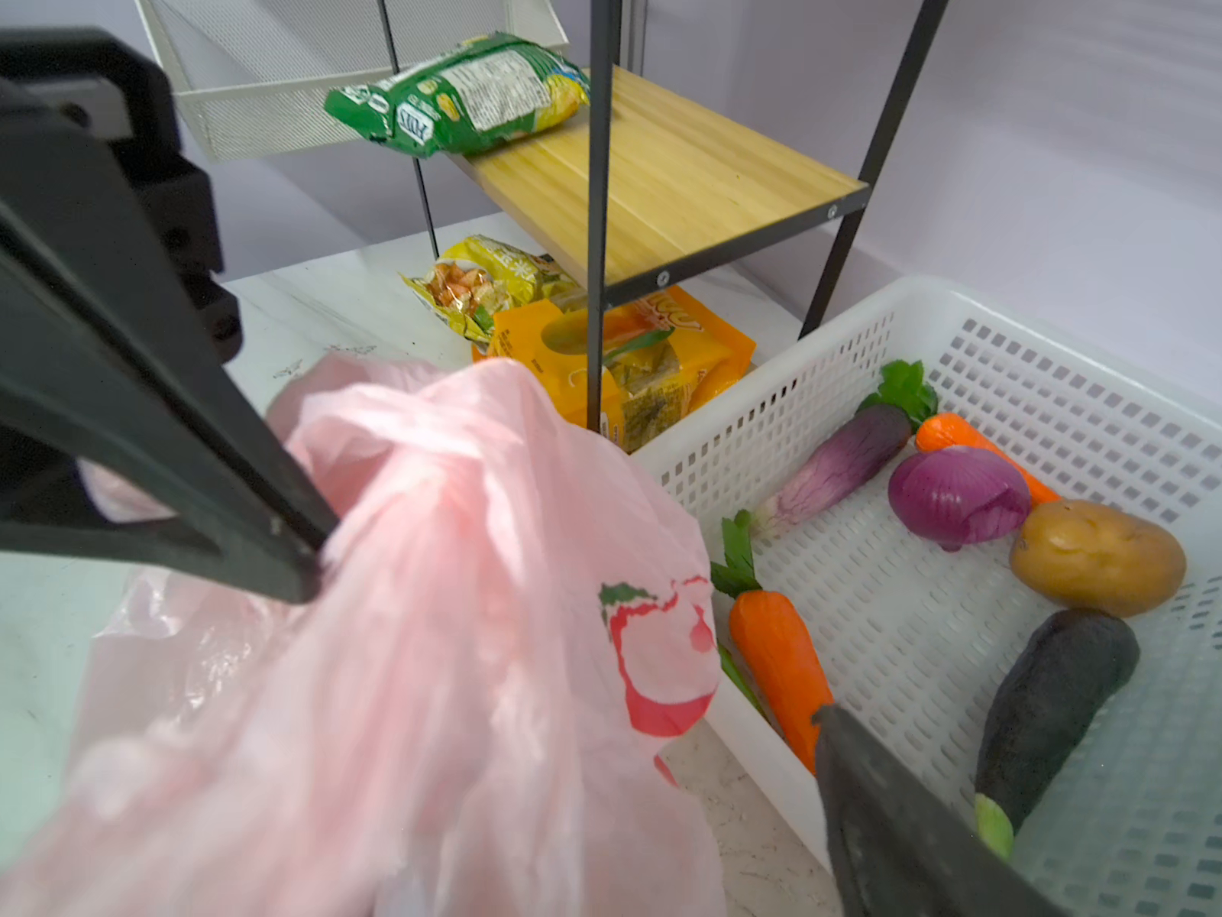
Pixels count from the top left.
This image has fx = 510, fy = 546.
Looking at this photo, what's the depth of the eggplant seen at column 1074, row 666 in meters? Number only.

0.268

Report the longest visible dimension of the green snack packet seen at column 494, row 90. I need it in meters. Number only.

0.146

From where the camera stands, is the green snack packet seen at column 494, row 90 or the white basket seen at column 1181, row 819 closer?

white basket

